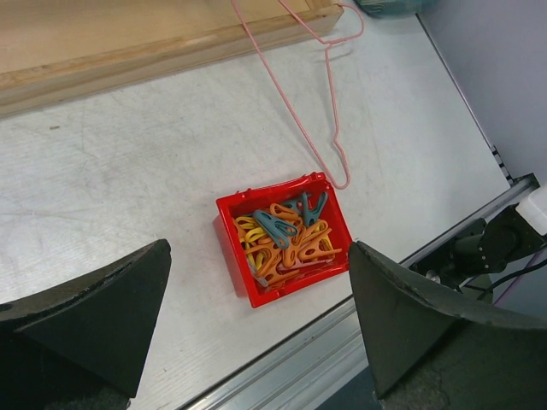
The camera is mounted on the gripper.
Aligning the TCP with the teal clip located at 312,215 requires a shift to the right.
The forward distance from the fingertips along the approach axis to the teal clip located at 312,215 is nineteen centimetres.
